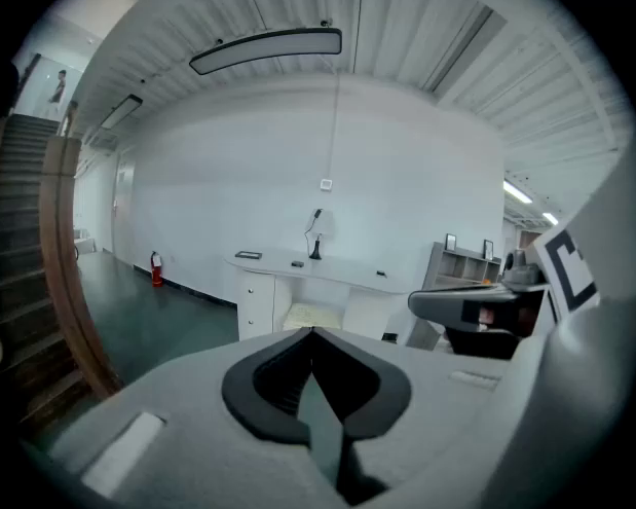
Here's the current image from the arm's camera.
**Question:** For this photo, is the point at [323, 217] or the point at [393, 247] closer to the camera?
a) the point at [323, 217]
b) the point at [393, 247]
**Answer:** a

**Question:** Please report the distance between the lens and the point at [300, 279].
a) 1.38 meters
b) 2.88 meters
**Answer:** a

**Question:** When you look at this picture and think about how far things are from the camera, which would you say is nearer, the point at [199, 265] or the point at [363, 129]?
a) the point at [199, 265]
b) the point at [363, 129]
**Answer:** b

**Question:** I want to know how far the point at [297, 166] is from the point at [199, 265].
a) 2.86 meters
b) 10.82 meters
c) 1.47 meters
d) 5.56 meters
**Answer:** c

